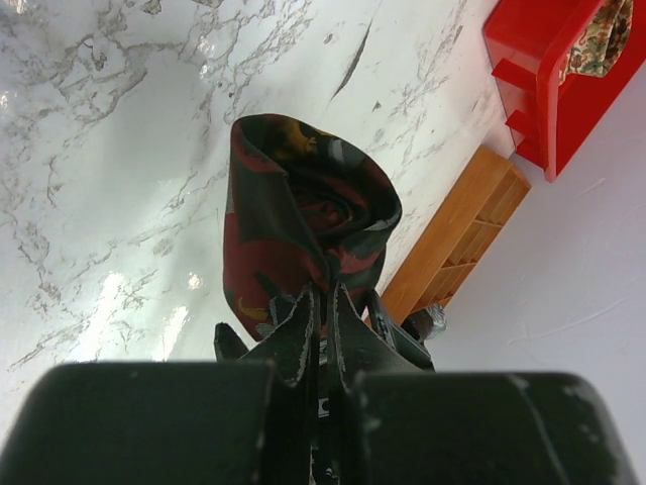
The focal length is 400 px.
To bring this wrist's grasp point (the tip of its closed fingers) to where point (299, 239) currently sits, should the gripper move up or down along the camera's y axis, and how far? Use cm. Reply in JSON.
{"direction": "up", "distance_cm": 2.0}

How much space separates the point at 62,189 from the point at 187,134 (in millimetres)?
62

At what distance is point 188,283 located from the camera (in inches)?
10.55

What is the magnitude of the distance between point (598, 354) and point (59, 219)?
0.787 m

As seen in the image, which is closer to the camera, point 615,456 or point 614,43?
point 615,456

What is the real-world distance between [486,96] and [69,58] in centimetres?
41.9

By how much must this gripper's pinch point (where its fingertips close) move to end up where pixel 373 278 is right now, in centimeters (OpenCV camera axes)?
(2.0, -0.5, 1.4)

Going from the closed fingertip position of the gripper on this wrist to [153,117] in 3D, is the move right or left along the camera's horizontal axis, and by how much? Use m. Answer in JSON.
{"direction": "left", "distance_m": 0.079}

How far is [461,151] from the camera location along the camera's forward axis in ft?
1.618

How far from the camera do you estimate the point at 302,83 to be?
0.235 m

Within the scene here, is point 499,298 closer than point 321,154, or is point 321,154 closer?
point 321,154

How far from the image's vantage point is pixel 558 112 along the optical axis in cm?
66.7

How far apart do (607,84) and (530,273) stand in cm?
33.6

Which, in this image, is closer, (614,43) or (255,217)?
(255,217)

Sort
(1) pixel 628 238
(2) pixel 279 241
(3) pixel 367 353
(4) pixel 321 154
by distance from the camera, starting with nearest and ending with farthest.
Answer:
(3) pixel 367 353, (2) pixel 279 241, (4) pixel 321 154, (1) pixel 628 238

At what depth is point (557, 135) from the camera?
66.7 cm

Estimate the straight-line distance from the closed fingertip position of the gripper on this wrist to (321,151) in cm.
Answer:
5.9

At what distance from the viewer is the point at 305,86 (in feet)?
0.782

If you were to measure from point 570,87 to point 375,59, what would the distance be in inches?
21.98

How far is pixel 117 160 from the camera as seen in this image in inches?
7.11

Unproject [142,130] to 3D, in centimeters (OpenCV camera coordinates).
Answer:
(-8.6, -5.2, 18.1)

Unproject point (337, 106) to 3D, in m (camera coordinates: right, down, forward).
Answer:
(0.006, -0.094, 0.271)

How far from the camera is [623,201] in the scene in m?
0.652

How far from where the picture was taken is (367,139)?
0.323m

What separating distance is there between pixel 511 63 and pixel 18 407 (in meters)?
0.457

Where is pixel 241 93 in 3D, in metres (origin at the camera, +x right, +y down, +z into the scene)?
(-0.046, -0.080, 0.208)

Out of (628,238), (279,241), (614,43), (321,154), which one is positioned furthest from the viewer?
(628,238)
